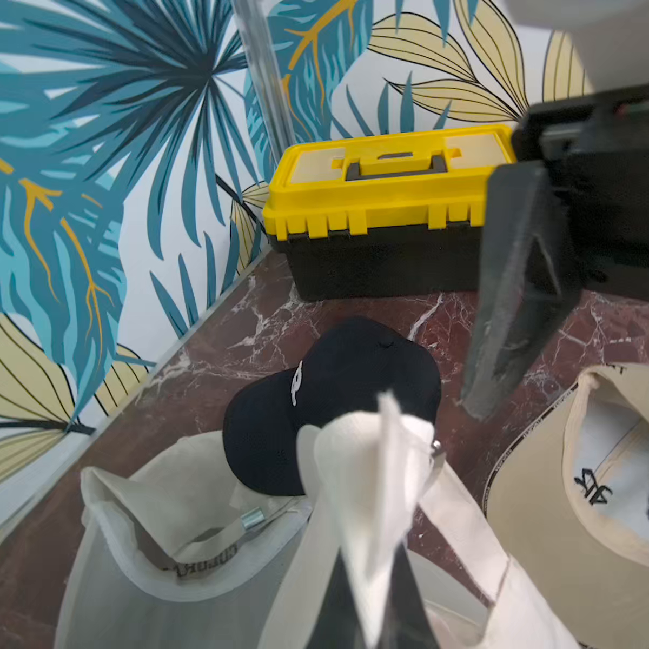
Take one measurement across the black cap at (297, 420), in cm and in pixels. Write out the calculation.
True size ~ 23.7 cm
Endpoints: (227, 460), (427, 350)
Apparent size = sqrt((427 - 227)**2 + (460 - 350)**2) = 228 px
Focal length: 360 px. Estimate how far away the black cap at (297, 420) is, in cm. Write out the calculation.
Depth = focal length * true size / apparent size = 360 * 23.7 / 228 = 37.4 cm
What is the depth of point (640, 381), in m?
0.326
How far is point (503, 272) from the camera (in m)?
0.119
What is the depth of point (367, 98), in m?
0.609
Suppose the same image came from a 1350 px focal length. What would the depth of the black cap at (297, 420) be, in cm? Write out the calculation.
Depth = focal length * true size / apparent size = 1350 * 23.7 / 228 = 140.3 cm
